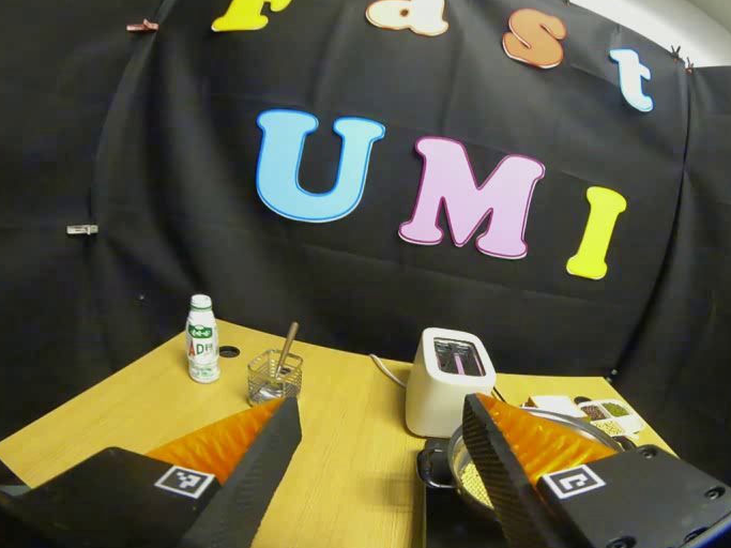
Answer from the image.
[INFO] measured depth of the point at (170,378): 58.7 centimetres.
[INFO] the point at (471,124) distance from viewpoint: 79.3 centimetres.
[INFO] depth at the point at (631,237): 82.7 centimetres.
[INFO] dist the point at (170,65) to the point at (265,80): 35.5 centimetres.
[INFO] the point at (170,65) camera range: 74.4 centimetres.
[INFO] d(the point at (470,289), the point at (598,258)): 41.5 centimetres.
[INFO] depth to the point at (598,258): 85.1 centimetres.
